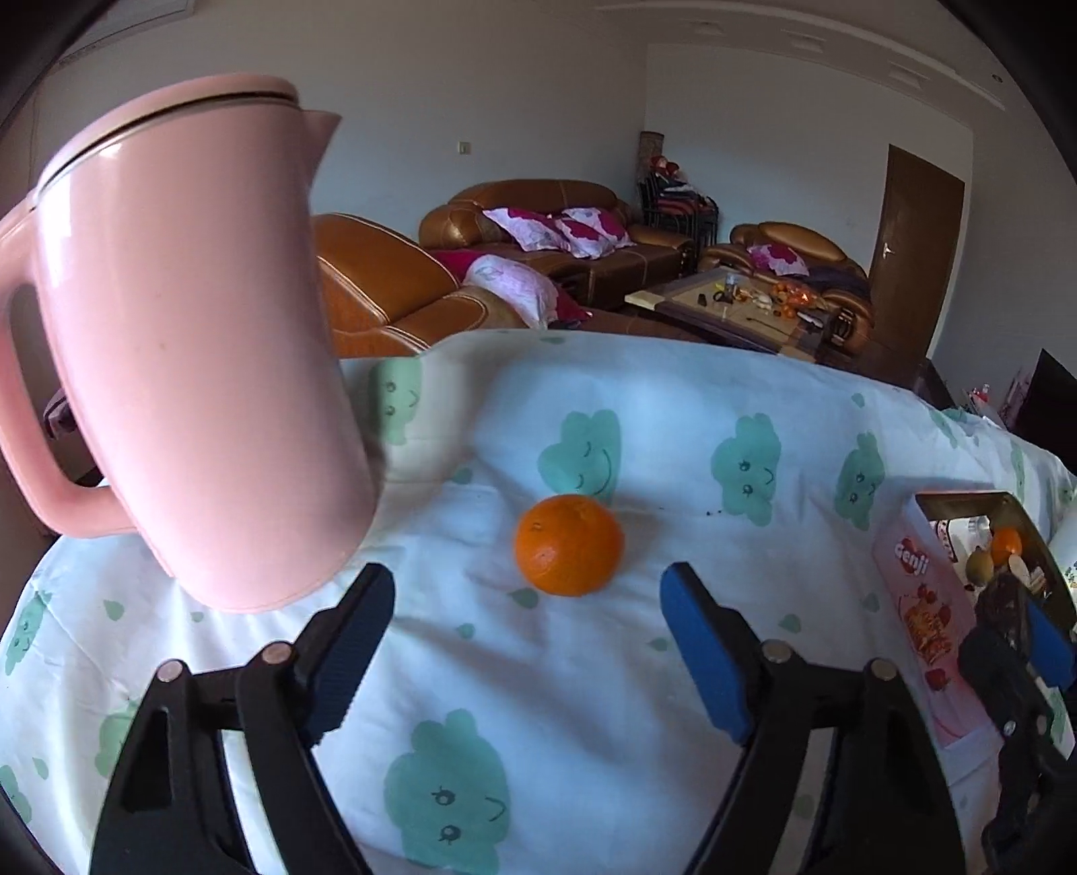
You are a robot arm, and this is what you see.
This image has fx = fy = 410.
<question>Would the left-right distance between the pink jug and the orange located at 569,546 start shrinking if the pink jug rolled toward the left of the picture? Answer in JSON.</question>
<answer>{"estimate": "no"}</answer>
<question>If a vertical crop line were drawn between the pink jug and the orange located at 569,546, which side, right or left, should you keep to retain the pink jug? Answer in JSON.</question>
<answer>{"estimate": "left"}</answer>
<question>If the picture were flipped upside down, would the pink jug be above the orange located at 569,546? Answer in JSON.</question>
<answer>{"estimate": "no"}</answer>
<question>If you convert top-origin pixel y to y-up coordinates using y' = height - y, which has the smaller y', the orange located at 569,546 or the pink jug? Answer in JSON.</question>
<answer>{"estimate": "the orange"}</answer>
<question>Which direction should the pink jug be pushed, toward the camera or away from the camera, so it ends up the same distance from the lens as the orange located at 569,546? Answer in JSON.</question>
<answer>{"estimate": "away from the camera"}</answer>
